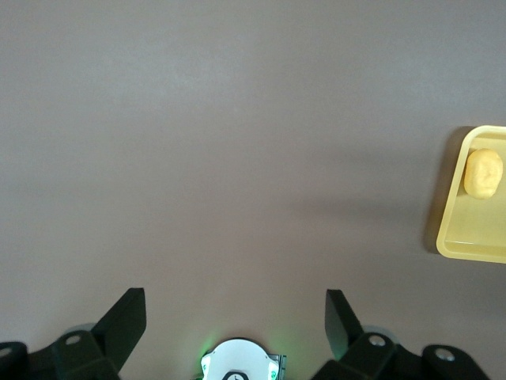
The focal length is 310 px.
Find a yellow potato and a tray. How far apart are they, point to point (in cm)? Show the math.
Yellow potato: pixel (484, 168), depth: about 56.0 cm
Tray: pixel (471, 233), depth: about 60.6 cm
Difference in the image plane: about 12.8 cm
Depth difference = 60.6 - 56.0 = 4.6 cm
Distance = sqrt(difference in the image plane^2 + depth difference^2) = sqrt(12.8^2 + 4.6^2) = 13.6 cm
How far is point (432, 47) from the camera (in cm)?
53.1
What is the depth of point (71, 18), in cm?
57.1
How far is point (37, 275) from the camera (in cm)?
72.6
